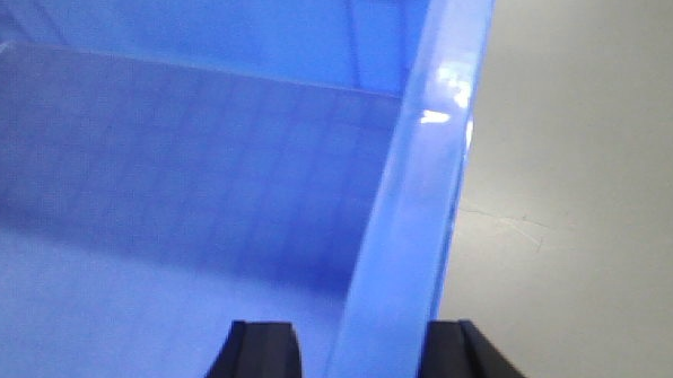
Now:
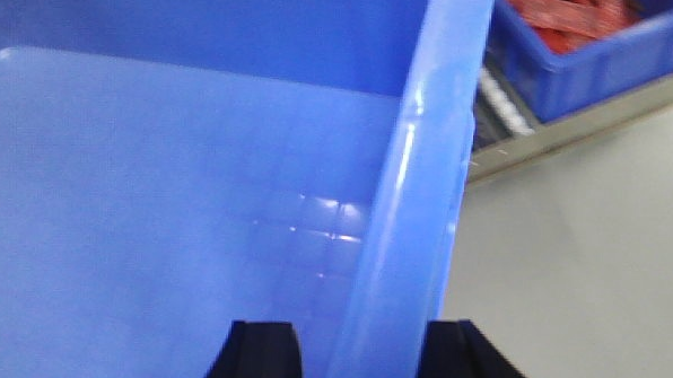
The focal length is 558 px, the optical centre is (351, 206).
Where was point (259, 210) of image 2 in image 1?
[258, 209]
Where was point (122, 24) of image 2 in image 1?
[120, 20]
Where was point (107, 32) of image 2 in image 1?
[105, 28]
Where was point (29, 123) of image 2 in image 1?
[27, 121]
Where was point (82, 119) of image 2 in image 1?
[81, 116]
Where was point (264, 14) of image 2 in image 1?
[263, 11]
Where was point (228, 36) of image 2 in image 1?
[227, 33]
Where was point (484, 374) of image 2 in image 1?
on the gripper
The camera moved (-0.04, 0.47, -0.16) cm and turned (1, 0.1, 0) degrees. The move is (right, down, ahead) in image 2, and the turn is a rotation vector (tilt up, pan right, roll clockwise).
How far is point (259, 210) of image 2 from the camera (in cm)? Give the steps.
Same point in image 1: (258, 209)
Lens distortion: small
Without the rotation = (258, 209) rotated by (-1, -0.1, 0) degrees = (257, 219)
Shift in y = 219 - 210 = 9 px, too small to triangulate
Depth ~ 29.9 cm
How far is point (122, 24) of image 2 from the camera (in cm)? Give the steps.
Same point in image 1: (120, 20)
Lens distortion: small
Without the rotation = (120, 20) rotated by (-1, -0.1, 0) degrees = (120, 31)
Shift in y = 31 - 24 = 7 px, too small to triangulate
Depth ~ 33.4 cm
